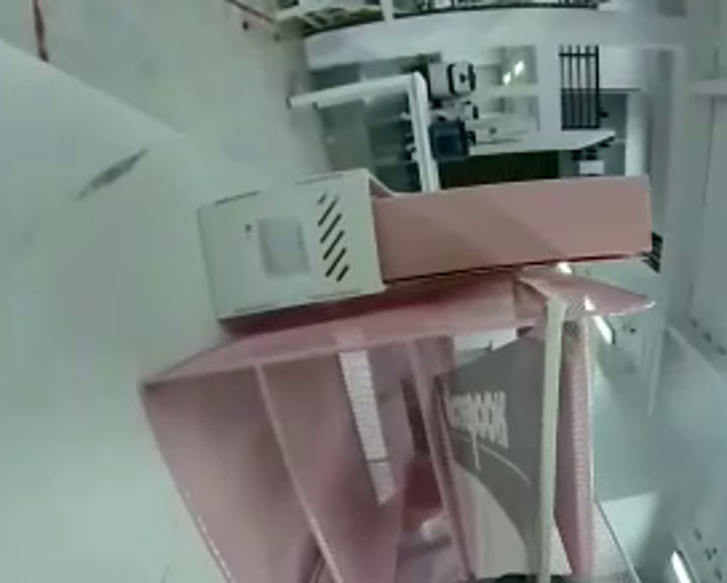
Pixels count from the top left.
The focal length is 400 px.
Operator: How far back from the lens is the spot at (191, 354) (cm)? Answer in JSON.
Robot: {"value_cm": 28.5}
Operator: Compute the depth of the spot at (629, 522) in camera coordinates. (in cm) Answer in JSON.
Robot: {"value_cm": 269.6}
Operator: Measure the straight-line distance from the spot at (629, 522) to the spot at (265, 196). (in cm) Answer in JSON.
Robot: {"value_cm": 400.1}
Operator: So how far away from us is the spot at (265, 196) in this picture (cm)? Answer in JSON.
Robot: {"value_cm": 30.1}
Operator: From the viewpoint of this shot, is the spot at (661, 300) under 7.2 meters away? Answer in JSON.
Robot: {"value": true}
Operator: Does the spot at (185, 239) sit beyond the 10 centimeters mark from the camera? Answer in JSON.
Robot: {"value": true}
